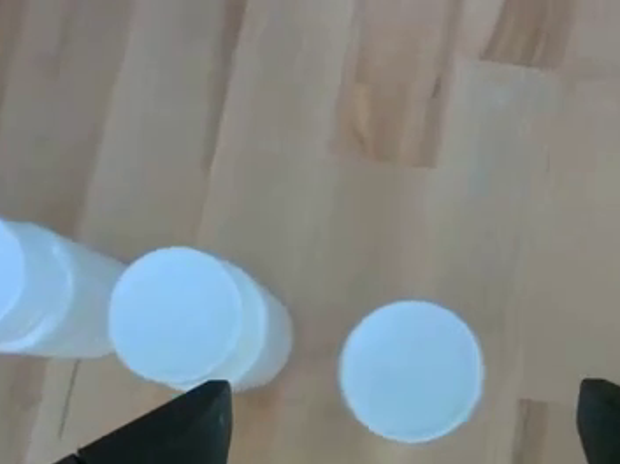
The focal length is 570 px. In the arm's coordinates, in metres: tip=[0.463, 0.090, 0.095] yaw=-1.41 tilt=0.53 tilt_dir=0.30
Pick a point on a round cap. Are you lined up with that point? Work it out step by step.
Round cap: pixel (410, 371)
Spot straight below the gripper: (420, 408)
Offset right in the picture ~ -0.003 m
Offset up in the picture ~ 0.010 m
Picture right, in the arm's axes = (cos(yaw), sin(yaw)) = (cos(-1.41), sin(-1.41)) = (0.160, -0.987)
Picture up, in the arm's axes = (-sin(yaw), cos(yaw)) = (0.987, 0.160)
Move = offset right * picture right + offset up * picture up = -0.003 * (0.160, -0.987) + 0.010 * (0.987, 0.160) = (0.009, 0.005) m
New position = tip + move = (0.463, 0.090) + (0.009, 0.005) = (0.472, 0.095) m
Distance to move = sqrt(0.009**2 + 0.005**2) = 0.010 m
Lined up (within 0.02 m)? 0.010 < 0.02, so yes
